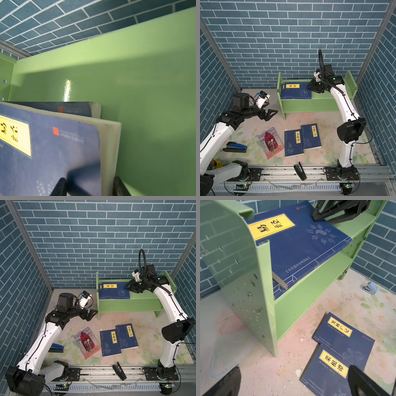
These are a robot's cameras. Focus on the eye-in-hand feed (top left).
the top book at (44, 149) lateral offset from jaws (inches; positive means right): -1.4
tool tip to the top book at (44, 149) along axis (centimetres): 2.1
